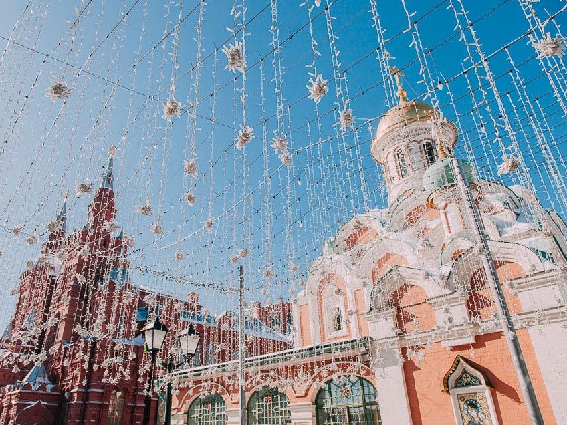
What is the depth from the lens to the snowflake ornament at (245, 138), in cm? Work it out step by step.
Edges: (249, 127), (238, 149)
Actual size across the view ≈ 39.5 cm
Size in pixels = √((249 − 238)² + (149 − 127)²) = 25 px
Focal length ≈ 390 px
Distance from the camera = focal length × actual size / size in pixels = 390 × 39.5 / 25 = 616.2 cm
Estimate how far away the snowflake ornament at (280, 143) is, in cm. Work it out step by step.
Edges: (279, 135), (279, 153)
Actual size across the view ≈ 29.9 cm
Size in pixels = 153 − 135 = 18 px
Distance from the camera = focal length × actual size / size in pixels = 390 × 29.9 / 18 = 647.8 cm
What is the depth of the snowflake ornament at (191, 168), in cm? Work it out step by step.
Edges: (192, 159), (192, 177)
Actual size across the view ≈ 31.4 cm
Size in pixels = 177 − 159 = 18 px
Distance from the camera = focal length × actual size / size in pixels = 390 × 31.4 / 18 = 680.3 cm
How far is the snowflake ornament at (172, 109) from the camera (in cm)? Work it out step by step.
Edges: (171, 97), (171, 117)
Actual size across the view ≈ 28.8 cm
Size in pixels = 117 − 97 = 20 px
Distance from the camera = focal length × actual size / size in pixels = 390 × 28.8 / 20 = 561.6 cm
